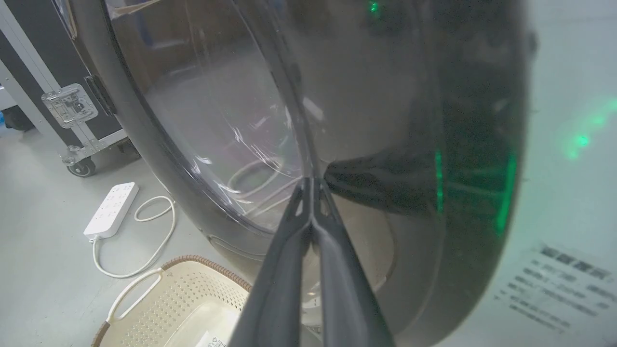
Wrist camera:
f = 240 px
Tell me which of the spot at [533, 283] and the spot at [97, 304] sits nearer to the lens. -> the spot at [533, 283]
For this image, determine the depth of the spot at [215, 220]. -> 342mm
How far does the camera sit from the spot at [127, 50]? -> 284mm
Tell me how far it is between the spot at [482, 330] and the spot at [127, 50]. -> 430mm
